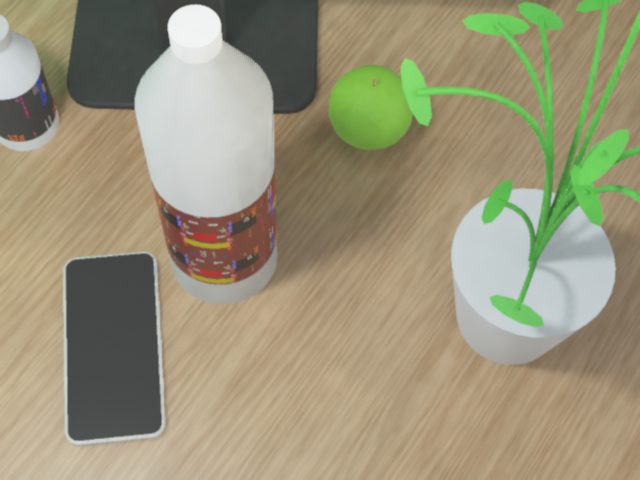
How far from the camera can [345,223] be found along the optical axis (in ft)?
3.095

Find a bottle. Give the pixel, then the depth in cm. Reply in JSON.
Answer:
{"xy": [211, 159], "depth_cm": 70.0}

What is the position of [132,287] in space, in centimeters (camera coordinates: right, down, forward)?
(-15.1, 3.8, 90.5)

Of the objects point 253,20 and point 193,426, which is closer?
point 193,426

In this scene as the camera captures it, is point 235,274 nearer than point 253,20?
Yes

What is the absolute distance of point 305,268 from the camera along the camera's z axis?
92.4 cm

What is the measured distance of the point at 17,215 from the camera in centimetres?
94.0

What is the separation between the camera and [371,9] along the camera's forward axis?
3.413ft

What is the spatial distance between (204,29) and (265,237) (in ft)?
0.754

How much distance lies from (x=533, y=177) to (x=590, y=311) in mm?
199

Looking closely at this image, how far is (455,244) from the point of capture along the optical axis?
81.8cm

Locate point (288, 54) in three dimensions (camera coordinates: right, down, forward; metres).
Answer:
(-0.028, -0.166, 1.004)

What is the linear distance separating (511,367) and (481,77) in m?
0.274

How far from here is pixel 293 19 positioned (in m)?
1.021

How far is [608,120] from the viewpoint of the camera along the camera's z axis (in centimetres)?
99.3

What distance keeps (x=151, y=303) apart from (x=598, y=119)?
0.398m

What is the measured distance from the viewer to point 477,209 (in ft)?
2.727

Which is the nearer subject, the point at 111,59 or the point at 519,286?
the point at 519,286
